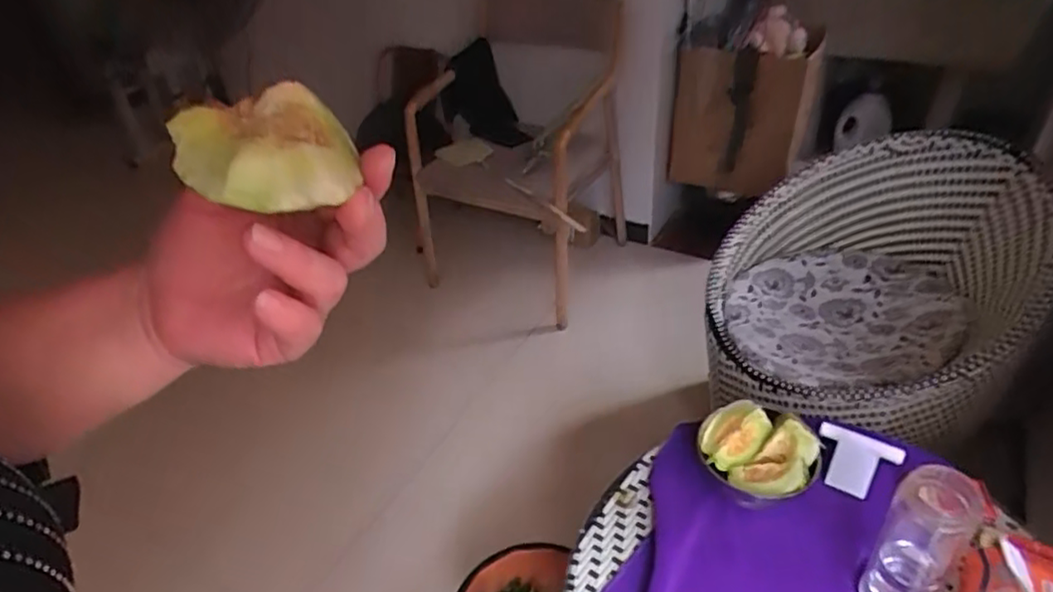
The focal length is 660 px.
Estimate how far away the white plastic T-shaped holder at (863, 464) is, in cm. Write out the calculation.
Endpoints: (818, 432), (903, 464)
True span ~ 11.6 cm
Span in pixels = sqrt((903 - 818)**2 + (464 - 432)**2) = 91 px
Depth = focal length * true span / span in pixels = 660 * 11.6 / 91 = 84.1 cm
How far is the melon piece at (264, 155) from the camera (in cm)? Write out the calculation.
Endpoints: (173, 153), (358, 153)
True span ~ 7.1 cm
Span in pixels = 358 - 173 = 185 px
Depth = focal length * true span / span in pixels = 660 * 7.1 / 185 = 25.3 cm
